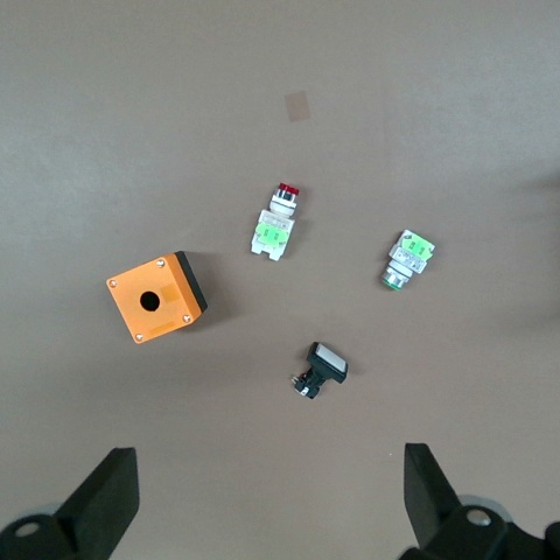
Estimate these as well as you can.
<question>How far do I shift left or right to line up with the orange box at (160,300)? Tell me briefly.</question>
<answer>About 5.5 inches left.</answer>
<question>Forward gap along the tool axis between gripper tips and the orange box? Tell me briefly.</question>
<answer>12.3 inches in the pointing direction.</answer>
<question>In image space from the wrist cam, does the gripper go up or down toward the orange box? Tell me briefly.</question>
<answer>In the picture, up.</answer>
